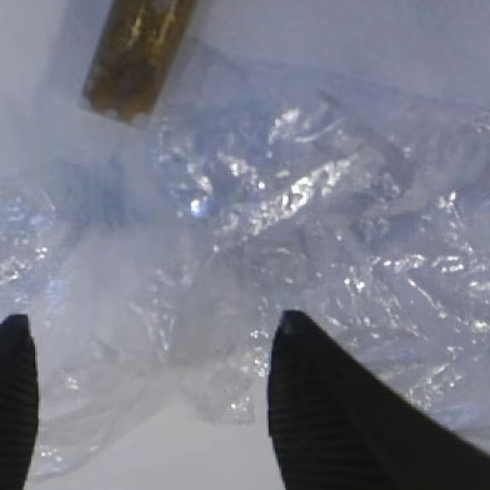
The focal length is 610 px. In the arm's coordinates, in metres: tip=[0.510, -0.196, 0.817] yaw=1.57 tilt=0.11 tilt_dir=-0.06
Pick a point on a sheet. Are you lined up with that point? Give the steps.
Sheet: at (254, 239)
Where the gripper would land: (149, 257)
Offset right in the image ≈ 0.024 m
Offset up in the image ≈ 0.005 m
Image right, in the arm's axes = (cos(yaw), sin(yaw)) = (cos(1.57), sin(1.57)) = (0.001, 1.000)
Image up, in the arm's axes = (-sin(yaw), cos(yaw)) = (-1.000, 0.001)
Move = offset right × image right + offset up × image up = 0.024 × (0.001, 1.000) + 0.005 × (-1.000, 0.001) = (-0.005, 0.024) m
Goal = tip + move = (0.510, -0.196) + (-0.005, 0.024) = (0.505, -0.172) m
Length of the move = √((-0.005)² + 0.024²) = 0.025 m
Lined up (within 0.02 m)? 0.025 ≥ 0.02, so no
